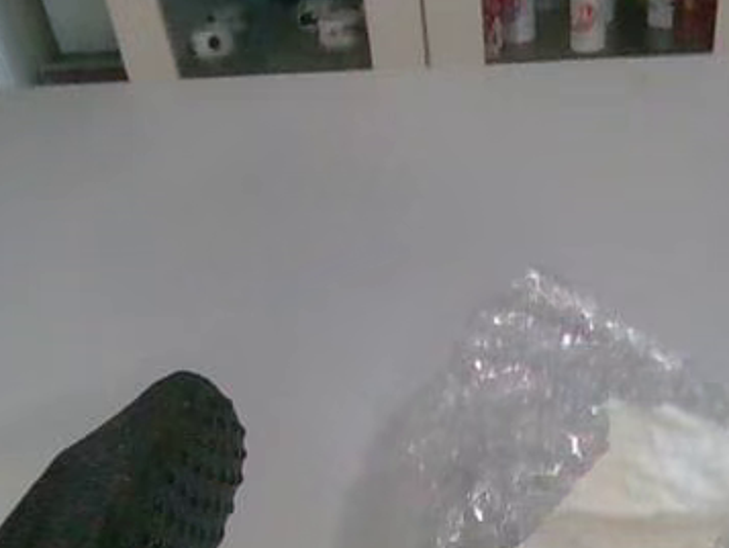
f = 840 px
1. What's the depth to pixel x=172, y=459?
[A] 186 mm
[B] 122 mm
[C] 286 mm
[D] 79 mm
D
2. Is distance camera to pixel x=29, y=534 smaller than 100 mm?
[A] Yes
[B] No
A
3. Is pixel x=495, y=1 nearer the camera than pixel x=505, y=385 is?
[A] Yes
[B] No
B
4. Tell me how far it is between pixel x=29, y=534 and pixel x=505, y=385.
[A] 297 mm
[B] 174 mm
B
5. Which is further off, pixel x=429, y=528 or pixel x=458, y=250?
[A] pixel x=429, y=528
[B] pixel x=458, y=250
B
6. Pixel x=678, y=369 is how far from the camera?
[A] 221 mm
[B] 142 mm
A
